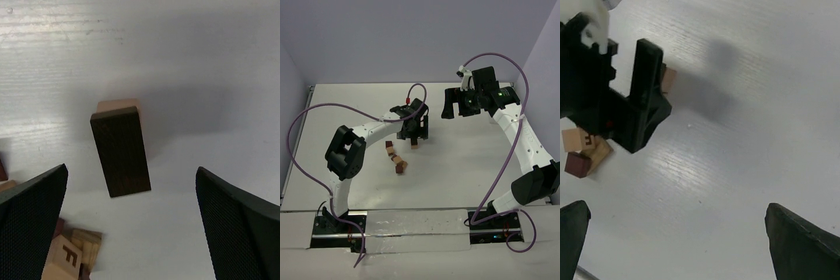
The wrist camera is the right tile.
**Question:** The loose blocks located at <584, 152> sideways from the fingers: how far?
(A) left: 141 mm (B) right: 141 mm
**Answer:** (A)

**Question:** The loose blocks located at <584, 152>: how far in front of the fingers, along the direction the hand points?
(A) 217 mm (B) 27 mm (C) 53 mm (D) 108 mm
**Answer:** (A)

